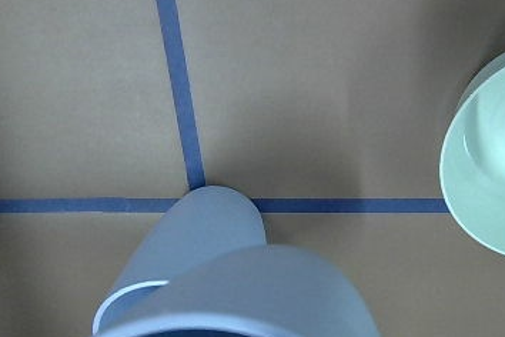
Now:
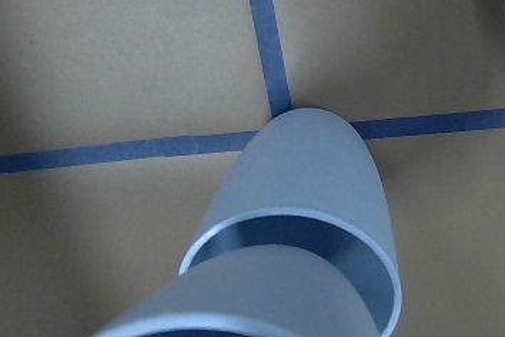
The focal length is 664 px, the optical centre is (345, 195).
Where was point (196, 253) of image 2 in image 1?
[107, 307]
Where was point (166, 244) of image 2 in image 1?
[99, 280]
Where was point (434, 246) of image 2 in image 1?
hidden
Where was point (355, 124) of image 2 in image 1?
[255, 201]
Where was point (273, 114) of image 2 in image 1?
[190, 188]
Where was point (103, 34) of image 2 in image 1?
[58, 117]
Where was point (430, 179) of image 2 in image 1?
[314, 246]
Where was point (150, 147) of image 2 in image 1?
[90, 204]
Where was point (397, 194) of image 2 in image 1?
hidden
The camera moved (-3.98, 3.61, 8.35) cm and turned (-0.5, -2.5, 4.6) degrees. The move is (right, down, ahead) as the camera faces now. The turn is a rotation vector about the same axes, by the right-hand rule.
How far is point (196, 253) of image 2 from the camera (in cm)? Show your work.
In image 1: (107, 307)
Lens distortion: small
Corrected for the turn = (107, 307) rotated by (0.5, 2.5, -4.6) degrees = (149, 317)
Parallax in y = 317 - 253 = 64 px
Pixels from centre = 317 - 195 = 122 px
Depth = (focal length · move down - pixels from centre · move ahead) / parallax = (664 · 3.61 - 122 · 8.35) / 64 = (2397.04 - 1018.7) / 64 = 1378.34 / 64 = 21.5 cm
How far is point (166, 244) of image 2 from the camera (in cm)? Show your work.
In image 1: (99, 280)
Lens distortion: small
Corrected for the turn = (99, 280) rotated by (0.5, 2.5, -4.6) degrees = (139, 291)
Parallax in y = 291 - 244 = 47 px
Pixels from centre = 291 - 195 = 96 px
Depth = (focal length · move down - pixels from centre · move ahead) / parallax = (664 · 3.61 - 96 · 8.35) / 47 = (2397.04 - 801.6) / 47 = 1595.44 / 47 = 33.9 cm
